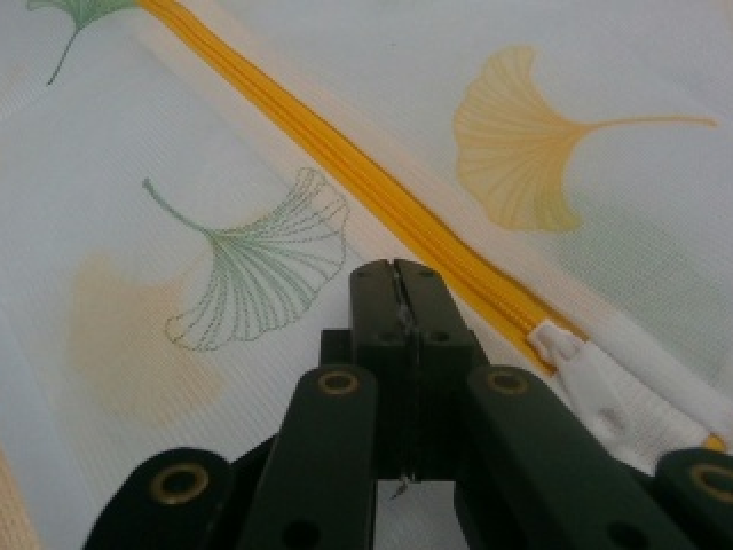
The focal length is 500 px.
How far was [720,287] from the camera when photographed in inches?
4.11

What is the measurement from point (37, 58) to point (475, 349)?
0.595 ft

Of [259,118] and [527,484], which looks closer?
[527,484]

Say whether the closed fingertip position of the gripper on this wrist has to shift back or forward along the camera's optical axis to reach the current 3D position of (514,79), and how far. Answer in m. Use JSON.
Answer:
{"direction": "forward", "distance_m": 0.022}

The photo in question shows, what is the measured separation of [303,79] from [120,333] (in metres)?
0.087

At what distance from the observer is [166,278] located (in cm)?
12.3

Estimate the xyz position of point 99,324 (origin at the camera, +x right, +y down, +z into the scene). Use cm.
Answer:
(-6.6, 1.2, 12.0)

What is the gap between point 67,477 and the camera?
0.351 feet

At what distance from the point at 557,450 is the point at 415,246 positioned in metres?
0.067

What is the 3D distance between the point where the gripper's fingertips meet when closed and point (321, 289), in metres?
0.016

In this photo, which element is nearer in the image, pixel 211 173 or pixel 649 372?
pixel 649 372

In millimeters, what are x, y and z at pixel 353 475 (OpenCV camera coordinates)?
(-1, 21, 53)

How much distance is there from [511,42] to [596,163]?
0.150 ft

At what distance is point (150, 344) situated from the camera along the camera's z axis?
11.6cm

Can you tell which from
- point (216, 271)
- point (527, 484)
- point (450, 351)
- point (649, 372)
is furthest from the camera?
point (216, 271)

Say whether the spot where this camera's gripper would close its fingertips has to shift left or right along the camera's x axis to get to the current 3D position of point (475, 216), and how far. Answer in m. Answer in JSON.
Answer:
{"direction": "right", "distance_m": 0.020}

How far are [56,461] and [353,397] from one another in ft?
0.276

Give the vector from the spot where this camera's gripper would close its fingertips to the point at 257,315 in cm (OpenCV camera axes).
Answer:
(-3.0, 0.3, 0.2)

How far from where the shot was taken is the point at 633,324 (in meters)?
0.103

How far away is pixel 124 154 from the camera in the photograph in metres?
0.143

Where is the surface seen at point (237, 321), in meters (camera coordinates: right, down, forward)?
(-0.030, 0.011, 0.115)

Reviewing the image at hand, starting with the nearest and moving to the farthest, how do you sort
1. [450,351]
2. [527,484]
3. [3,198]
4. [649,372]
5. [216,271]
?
[527,484]
[450,351]
[649,372]
[216,271]
[3,198]

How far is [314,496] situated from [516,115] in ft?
0.362

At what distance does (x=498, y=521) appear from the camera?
6.1 cm

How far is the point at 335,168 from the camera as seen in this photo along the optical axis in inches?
5.08

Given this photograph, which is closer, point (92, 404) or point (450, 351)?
point (450, 351)

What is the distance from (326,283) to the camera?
0.380ft
